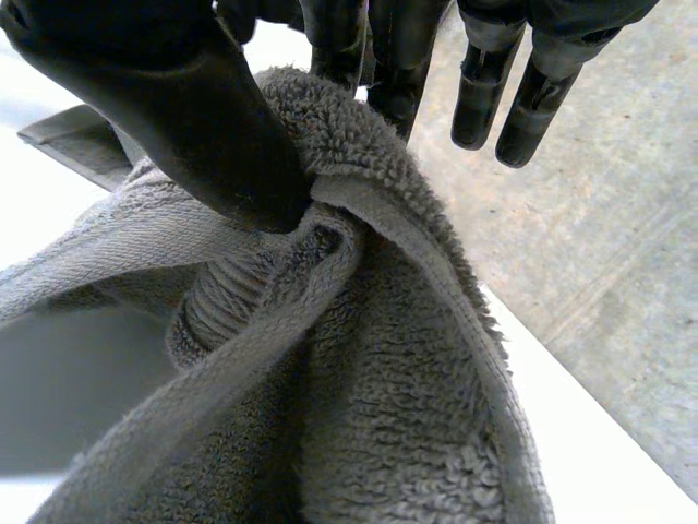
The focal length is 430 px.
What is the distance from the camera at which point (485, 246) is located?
0.731m

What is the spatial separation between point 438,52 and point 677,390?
2.309ft

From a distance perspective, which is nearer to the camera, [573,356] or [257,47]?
[573,356]

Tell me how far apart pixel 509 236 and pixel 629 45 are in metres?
0.315

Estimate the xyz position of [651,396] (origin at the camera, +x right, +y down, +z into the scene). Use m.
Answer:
(0.385, 0.174, 0.534)

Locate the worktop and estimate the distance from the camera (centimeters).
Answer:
(588,459), 45.2 centimeters

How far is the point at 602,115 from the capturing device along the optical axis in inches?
24.43

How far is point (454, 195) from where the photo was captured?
79.2cm

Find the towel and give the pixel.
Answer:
(382,415)

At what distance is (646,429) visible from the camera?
53.3 centimetres

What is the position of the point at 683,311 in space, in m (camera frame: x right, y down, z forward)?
(0.416, 0.065, 0.523)

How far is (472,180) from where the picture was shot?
0.767 metres

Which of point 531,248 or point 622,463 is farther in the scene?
point 531,248

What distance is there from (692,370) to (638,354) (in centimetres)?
5.5

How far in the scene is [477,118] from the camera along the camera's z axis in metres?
0.171

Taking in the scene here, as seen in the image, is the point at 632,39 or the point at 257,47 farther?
the point at 257,47

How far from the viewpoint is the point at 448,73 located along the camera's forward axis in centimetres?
84.0

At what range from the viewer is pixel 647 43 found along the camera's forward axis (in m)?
0.590

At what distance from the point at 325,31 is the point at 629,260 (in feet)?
1.927
